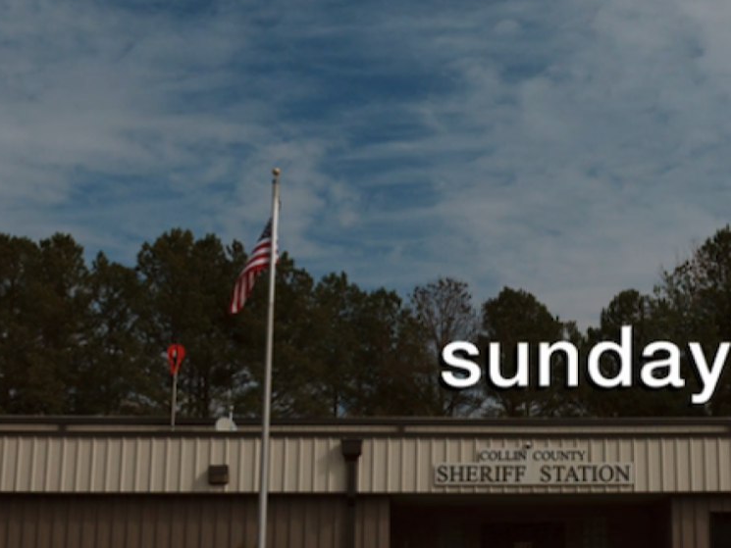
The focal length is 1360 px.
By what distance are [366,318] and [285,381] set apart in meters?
6.57

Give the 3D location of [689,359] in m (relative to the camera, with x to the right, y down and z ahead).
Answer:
(11.07, 2.94, 45.52)

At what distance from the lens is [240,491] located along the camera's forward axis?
2500 centimetres

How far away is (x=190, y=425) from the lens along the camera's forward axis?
2876cm

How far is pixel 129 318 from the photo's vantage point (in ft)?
165

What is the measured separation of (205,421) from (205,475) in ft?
19.4

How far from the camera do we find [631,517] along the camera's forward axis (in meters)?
27.8

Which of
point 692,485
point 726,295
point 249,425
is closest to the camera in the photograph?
point 692,485

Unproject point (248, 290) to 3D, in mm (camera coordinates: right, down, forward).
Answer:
(-1753, 267, 21507)

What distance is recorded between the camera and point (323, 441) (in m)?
25.3

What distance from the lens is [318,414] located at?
4577 centimetres

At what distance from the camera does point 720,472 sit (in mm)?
24588

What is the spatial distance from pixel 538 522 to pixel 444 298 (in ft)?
90.1

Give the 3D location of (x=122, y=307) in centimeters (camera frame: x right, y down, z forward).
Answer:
(-855, 122, 5062)

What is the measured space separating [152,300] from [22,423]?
18.4 metres

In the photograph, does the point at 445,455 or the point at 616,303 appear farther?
the point at 616,303

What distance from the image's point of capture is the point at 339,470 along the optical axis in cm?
2509

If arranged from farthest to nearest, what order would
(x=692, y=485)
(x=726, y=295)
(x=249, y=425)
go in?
(x=726, y=295) > (x=249, y=425) > (x=692, y=485)

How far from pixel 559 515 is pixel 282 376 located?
72.5 feet

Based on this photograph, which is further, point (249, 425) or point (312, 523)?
point (249, 425)

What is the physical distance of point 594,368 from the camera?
3191 cm

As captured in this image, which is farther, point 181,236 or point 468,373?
point 181,236

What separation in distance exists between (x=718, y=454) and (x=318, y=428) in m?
7.56
